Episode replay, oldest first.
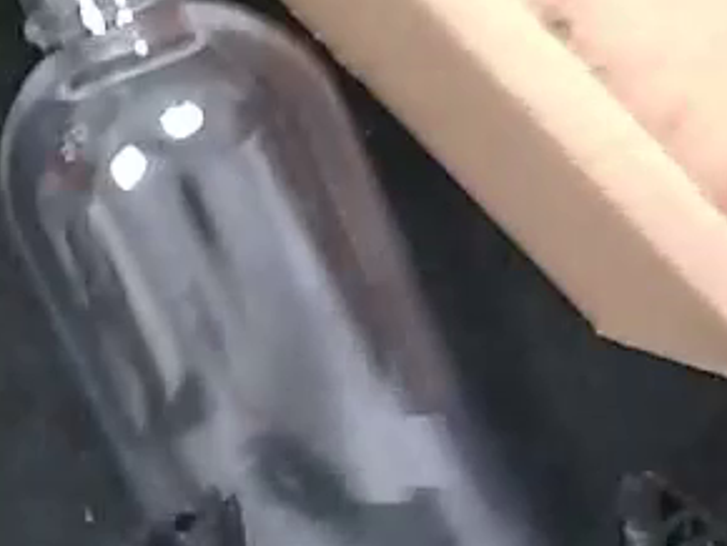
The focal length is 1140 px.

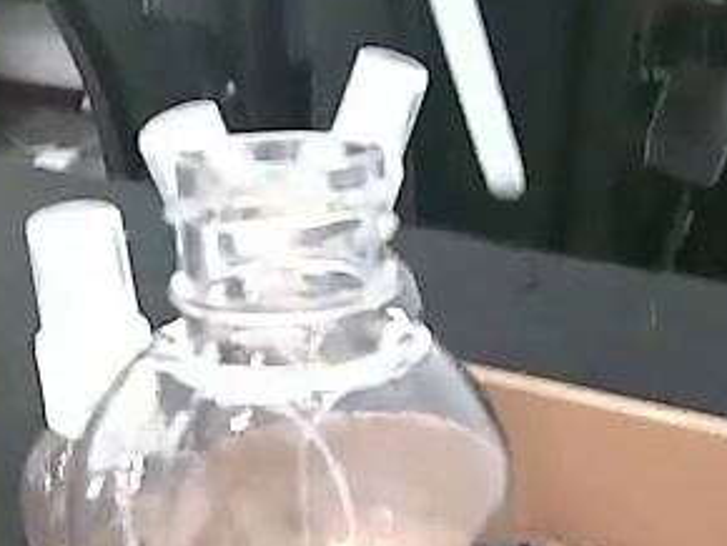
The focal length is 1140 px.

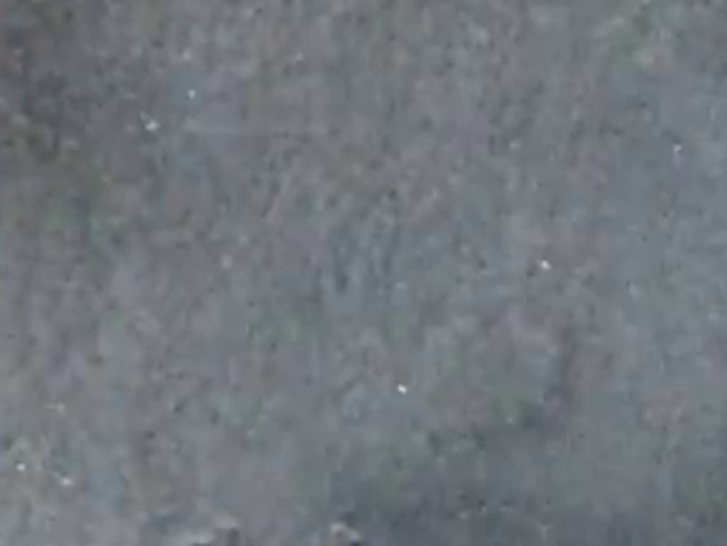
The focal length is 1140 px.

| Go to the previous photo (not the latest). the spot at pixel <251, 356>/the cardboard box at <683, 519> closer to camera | The spot at pixel <251, 356> |
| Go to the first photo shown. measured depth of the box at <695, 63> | 159mm |
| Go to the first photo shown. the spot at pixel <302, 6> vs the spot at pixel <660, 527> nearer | The spot at pixel <660, 527> |
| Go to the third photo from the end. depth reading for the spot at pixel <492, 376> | 158mm |
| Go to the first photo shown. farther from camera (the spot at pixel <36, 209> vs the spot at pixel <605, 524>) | The spot at pixel <605, 524> |
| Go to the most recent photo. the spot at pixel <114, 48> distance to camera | 145mm |
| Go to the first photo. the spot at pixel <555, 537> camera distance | 161mm |
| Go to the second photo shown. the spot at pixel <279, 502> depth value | 106mm |
